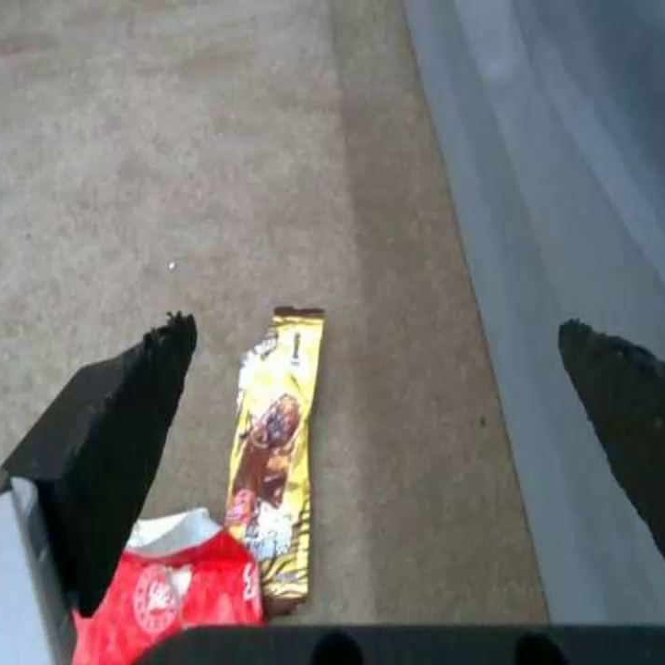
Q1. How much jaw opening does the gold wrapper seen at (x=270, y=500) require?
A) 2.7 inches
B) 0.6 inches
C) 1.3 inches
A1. A

